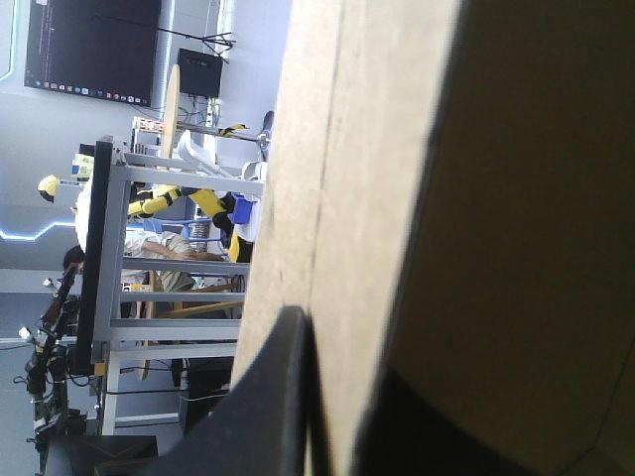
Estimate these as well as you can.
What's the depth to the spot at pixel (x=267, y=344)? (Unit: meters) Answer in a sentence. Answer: Along the camera's viewing axis, the spot at pixel (x=267, y=344) is 0.098 meters out.
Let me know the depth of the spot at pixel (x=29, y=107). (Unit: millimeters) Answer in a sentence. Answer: The spot at pixel (x=29, y=107) lies at roughly 4771 millimeters from the camera.
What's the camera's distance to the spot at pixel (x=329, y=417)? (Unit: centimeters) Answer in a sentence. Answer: The camera sees the spot at pixel (x=329, y=417) at a depth of 8.2 centimeters.
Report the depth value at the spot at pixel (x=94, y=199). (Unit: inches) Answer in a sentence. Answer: From the lens, the spot at pixel (x=94, y=199) is about 63.5 inches away.
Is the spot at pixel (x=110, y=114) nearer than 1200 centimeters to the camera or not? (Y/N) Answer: Y
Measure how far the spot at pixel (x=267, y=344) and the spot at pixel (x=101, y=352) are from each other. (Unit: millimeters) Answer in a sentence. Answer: The 3D distance between the spot at pixel (x=267, y=344) and the spot at pixel (x=101, y=352) comes to 1995 millimeters.
